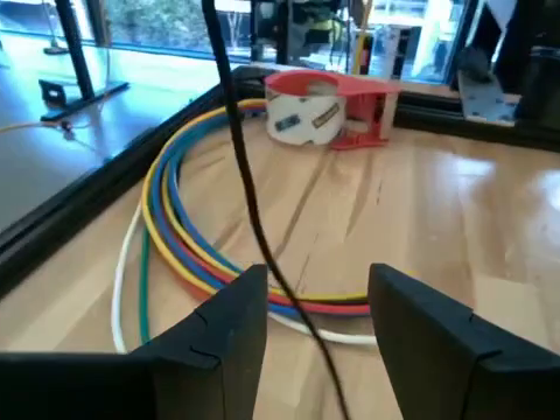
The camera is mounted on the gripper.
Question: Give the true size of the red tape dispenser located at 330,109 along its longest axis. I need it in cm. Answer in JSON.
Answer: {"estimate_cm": 12.7}

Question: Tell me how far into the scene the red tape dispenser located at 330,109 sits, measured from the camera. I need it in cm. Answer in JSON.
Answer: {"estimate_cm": 36.2}

